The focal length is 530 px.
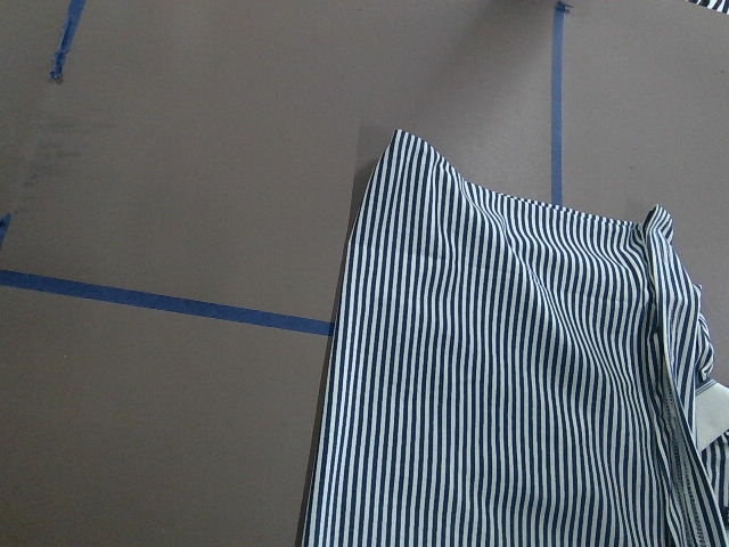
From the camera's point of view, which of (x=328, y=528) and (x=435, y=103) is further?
(x=435, y=103)

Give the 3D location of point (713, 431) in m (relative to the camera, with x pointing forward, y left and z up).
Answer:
(0.404, -0.267, -0.118)

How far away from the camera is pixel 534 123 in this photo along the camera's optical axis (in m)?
0.46

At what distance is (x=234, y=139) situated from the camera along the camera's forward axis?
394mm

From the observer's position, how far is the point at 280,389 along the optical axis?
13.88 inches

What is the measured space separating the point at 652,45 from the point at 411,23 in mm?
247

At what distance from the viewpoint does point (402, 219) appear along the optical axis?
1.312 feet

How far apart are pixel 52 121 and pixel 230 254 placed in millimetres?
155

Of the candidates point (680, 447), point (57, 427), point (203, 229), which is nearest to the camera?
point (57, 427)

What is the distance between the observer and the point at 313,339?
1.202 feet

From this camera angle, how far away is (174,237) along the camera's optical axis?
0.36 metres

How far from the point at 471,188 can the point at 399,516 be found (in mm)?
248

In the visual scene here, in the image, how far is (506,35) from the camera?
1.570ft

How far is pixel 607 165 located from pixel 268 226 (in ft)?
0.98

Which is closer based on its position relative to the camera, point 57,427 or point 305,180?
point 57,427

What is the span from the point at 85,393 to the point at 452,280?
25.8 cm

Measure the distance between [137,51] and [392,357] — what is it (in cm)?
29.6

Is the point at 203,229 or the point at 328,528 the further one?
the point at 203,229

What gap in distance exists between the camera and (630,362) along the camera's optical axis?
1.349ft

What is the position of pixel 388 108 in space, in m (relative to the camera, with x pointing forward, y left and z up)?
(0.431, -0.019, 0.137)

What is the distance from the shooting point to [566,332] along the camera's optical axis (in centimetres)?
40.3

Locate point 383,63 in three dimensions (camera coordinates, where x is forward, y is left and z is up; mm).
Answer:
(442, -15, 178)

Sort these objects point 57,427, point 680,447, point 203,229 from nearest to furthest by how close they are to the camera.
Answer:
point 57,427, point 203,229, point 680,447
